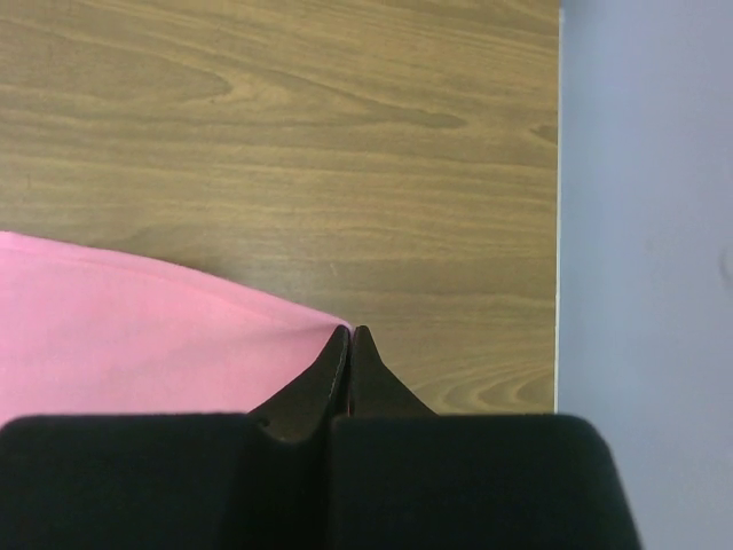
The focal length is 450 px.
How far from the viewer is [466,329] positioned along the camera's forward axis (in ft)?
0.88

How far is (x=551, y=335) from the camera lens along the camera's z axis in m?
0.29

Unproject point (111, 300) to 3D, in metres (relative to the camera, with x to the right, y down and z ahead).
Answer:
(-0.114, 0.010, 0.200)

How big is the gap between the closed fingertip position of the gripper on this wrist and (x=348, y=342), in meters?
0.02

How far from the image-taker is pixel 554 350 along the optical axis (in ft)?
0.96

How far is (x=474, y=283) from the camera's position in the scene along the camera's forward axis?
27.3 centimetres

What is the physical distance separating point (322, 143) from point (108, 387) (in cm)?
15.7

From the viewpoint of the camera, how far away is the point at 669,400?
0.27m

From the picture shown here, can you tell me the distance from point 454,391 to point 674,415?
0.13 metres

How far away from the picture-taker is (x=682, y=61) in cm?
26.8

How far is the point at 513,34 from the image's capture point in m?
0.29

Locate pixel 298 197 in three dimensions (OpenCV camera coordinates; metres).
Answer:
(-0.037, -0.042, 0.237)

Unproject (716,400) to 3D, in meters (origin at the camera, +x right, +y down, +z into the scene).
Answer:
(0.190, 0.067, 0.244)

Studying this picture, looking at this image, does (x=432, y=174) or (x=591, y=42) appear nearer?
(x=432, y=174)

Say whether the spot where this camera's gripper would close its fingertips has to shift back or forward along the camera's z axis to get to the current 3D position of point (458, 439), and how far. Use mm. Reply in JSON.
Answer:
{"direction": "back", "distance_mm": 116}

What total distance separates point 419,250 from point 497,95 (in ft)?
0.38

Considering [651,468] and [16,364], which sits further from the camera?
[651,468]

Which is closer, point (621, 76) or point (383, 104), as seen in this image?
point (383, 104)

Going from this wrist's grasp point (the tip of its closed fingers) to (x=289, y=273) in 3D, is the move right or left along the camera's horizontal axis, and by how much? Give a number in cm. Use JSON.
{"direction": "left", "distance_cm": 3.6}

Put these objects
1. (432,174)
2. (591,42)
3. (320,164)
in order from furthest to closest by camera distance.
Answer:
(591,42), (432,174), (320,164)

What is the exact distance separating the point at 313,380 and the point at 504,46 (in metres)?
0.28

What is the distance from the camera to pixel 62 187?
19.9cm

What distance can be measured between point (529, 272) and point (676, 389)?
0.11 m

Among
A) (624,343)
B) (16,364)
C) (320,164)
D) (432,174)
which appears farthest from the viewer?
(624,343)

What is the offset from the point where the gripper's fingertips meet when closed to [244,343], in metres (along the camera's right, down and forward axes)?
(-0.054, 0.011, 0.065)

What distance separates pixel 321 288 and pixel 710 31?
0.26 meters

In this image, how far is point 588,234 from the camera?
12.26 inches
